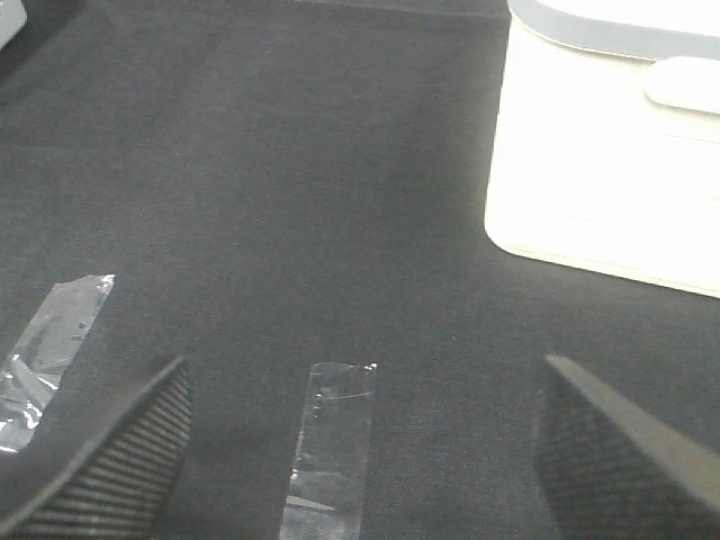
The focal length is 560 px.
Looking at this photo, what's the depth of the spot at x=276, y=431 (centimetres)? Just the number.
35.8

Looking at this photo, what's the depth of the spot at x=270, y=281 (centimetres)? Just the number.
43.3

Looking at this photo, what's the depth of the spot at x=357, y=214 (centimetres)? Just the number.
48.0

